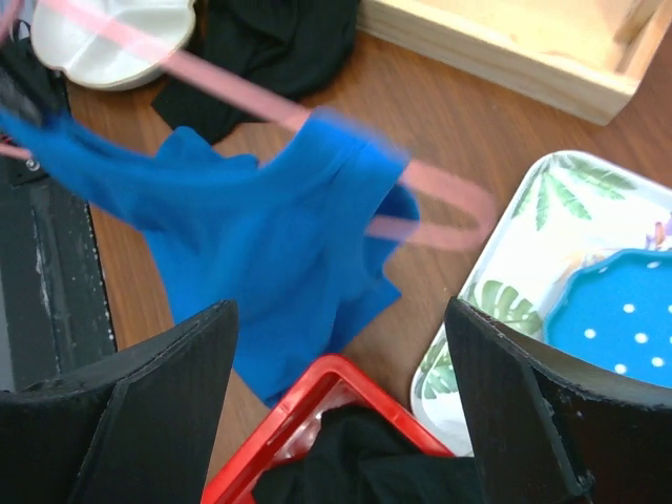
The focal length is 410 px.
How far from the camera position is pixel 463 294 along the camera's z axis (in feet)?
1.24

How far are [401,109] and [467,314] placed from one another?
1.217ft

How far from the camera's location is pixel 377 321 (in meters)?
0.40

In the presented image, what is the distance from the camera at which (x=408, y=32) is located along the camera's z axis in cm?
43.9

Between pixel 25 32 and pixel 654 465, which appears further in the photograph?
pixel 25 32

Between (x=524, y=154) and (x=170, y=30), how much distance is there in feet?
1.37

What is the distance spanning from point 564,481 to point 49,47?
24.80 inches

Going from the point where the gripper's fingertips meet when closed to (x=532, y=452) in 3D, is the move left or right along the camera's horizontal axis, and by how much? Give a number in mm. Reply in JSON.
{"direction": "right", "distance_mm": 39}

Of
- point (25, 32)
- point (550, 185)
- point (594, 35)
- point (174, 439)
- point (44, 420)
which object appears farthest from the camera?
point (25, 32)

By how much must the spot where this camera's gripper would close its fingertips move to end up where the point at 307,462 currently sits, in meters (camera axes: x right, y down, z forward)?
(-0.029, 0.148, 0.185)

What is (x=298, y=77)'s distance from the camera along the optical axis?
0.44 metres

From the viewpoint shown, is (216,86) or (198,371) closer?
(198,371)

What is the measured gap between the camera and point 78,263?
1.470 ft

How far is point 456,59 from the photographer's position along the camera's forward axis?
1.444 feet

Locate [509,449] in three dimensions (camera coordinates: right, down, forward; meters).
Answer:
(0.037, 0.043, 0.092)

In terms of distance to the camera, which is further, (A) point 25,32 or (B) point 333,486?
(A) point 25,32

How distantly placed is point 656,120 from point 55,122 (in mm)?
521

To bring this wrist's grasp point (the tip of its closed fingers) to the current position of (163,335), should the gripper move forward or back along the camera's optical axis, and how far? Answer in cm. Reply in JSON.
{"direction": "back", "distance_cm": 4.4}

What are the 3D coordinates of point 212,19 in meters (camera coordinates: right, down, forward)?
(-0.152, -0.276, 0.472)

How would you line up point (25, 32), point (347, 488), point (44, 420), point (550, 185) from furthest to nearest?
point (25, 32), point (550, 185), point (347, 488), point (44, 420)

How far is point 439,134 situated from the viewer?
437 mm

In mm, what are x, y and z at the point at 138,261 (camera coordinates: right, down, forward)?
(-223, 4, 443)

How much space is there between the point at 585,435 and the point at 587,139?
1.437 feet

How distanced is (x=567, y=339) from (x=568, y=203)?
0.13 meters

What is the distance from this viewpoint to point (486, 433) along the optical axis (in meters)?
0.11

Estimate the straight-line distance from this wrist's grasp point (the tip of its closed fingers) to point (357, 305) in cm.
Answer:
22.9

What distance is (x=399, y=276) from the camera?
40.7 cm
